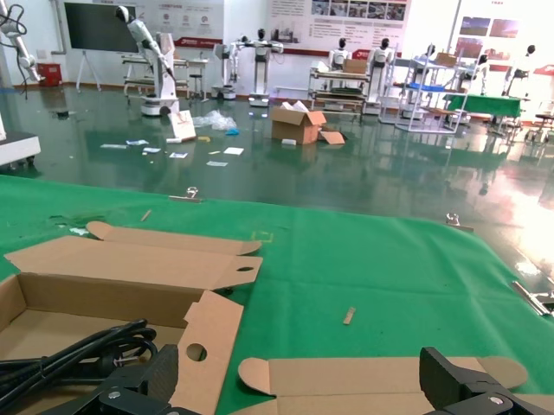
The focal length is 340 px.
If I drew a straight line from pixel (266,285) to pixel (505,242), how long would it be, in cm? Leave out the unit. 233.4
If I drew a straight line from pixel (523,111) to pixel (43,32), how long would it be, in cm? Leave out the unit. 752.1
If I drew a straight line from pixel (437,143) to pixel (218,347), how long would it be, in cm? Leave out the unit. 469.3
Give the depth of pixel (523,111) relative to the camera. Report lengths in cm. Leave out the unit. 508.1
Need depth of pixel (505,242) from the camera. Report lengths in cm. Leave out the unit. 225.1
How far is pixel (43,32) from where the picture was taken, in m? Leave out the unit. 5.276
